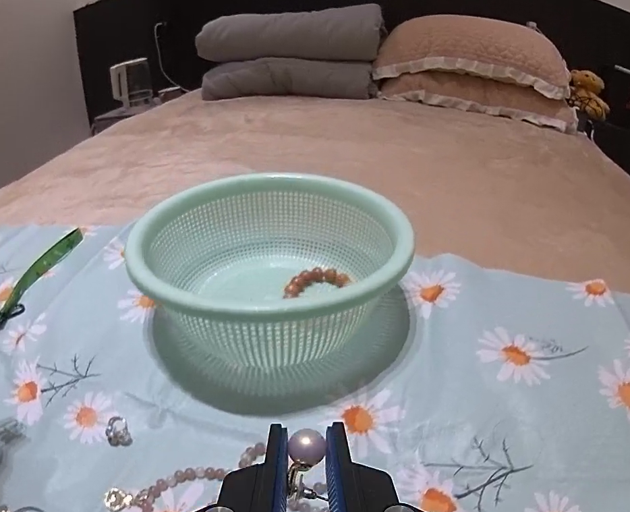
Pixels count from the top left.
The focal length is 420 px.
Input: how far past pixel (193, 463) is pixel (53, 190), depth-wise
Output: 45.1 cm
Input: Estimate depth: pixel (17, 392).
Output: 25.0 cm
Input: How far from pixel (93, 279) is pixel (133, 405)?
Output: 17.6 cm
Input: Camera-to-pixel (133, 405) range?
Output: 24.8 cm
